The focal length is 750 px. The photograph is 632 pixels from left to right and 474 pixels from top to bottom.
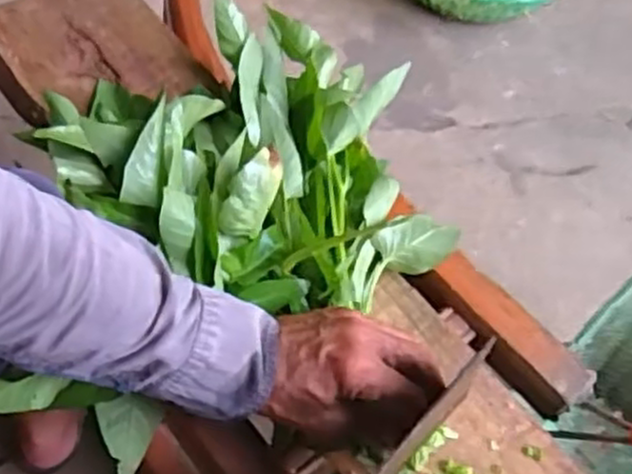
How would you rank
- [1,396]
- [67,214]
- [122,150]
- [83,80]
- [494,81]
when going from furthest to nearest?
[494,81], [83,80], [122,150], [1,396], [67,214]

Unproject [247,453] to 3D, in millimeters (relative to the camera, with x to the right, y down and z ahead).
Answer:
(-52, 155, 558)

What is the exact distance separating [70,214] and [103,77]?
10.92 inches

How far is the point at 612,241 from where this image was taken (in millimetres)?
1179

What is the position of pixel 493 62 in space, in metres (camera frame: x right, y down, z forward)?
(0.285, -0.295, 1.334)

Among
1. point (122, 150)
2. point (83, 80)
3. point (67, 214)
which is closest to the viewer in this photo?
point (67, 214)

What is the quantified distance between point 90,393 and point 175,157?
0.600 feet

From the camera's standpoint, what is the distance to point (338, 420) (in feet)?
1.677

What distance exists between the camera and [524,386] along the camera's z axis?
0.627m

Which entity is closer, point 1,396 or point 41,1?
point 1,396

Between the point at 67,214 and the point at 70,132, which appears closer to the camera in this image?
the point at 67,214

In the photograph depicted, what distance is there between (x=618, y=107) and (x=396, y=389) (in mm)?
985

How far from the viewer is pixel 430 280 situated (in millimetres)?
639

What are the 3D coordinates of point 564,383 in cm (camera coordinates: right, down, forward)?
(17.4, 10.5, 61.8)

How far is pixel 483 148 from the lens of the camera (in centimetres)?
123.6

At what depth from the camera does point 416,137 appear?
1.229 meters

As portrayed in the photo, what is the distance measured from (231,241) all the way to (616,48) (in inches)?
42.11

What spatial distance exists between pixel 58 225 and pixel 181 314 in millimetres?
99

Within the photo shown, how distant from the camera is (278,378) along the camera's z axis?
19.42 inches

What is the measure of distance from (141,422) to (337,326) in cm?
16.1

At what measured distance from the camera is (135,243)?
18.29 inches

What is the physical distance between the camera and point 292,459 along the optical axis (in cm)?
56.5
